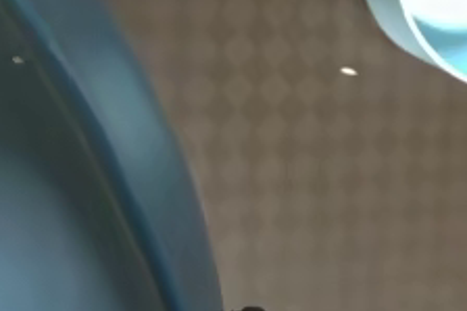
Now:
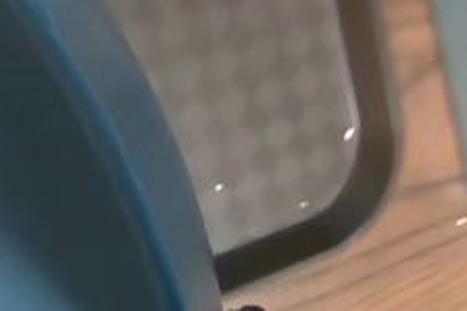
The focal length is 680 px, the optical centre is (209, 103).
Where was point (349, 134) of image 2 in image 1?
out of view
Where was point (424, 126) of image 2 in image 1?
out of view
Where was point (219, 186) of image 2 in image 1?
out of view
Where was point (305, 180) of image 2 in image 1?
out of view
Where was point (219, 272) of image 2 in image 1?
out of view
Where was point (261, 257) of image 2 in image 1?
out of view
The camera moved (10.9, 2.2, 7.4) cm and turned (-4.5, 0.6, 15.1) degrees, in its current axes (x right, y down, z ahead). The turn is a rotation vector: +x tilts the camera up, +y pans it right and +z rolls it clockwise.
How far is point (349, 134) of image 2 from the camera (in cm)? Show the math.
In image 1: out of view, so can't triangulate
Depth ≈ 30.2 cm
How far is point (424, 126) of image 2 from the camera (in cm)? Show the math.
In image 1: out of view, so can't triangulate
Depth ≈ 32.0 cm
